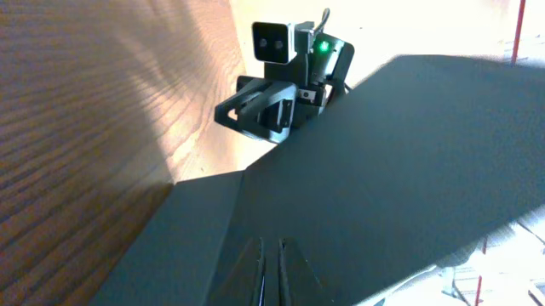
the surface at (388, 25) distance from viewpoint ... 80.5 centimetres
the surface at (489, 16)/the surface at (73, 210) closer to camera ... The surface at (73, 210)
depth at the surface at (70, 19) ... 19.9 centimetres
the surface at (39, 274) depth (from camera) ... 14.8 centimetres
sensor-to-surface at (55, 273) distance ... 15.6 centimetres
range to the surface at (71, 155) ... 18.1 centimetres
